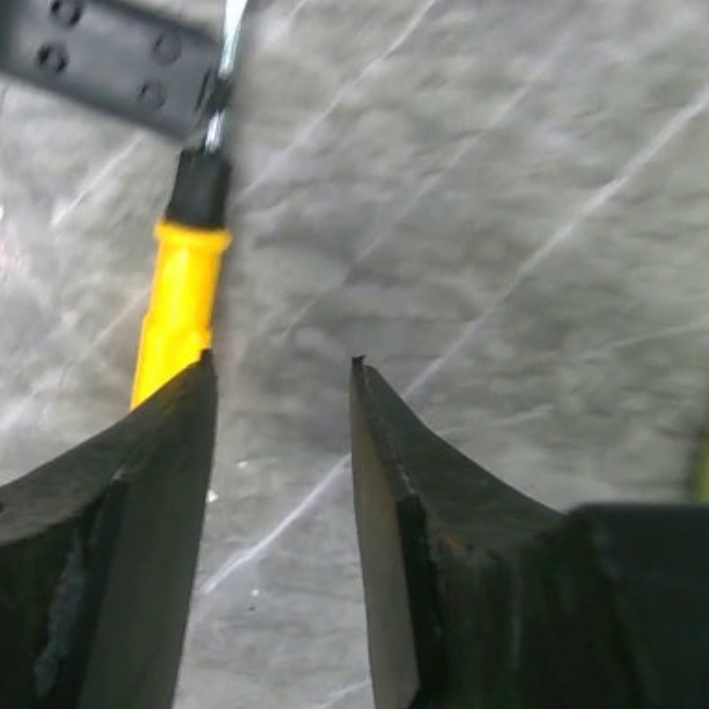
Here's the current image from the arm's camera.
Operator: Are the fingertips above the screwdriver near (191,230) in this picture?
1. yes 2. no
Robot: 2.
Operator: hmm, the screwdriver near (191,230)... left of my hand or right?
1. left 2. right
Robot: 1.
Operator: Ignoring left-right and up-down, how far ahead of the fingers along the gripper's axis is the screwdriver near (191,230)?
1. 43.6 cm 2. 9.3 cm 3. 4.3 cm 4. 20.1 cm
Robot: 3.
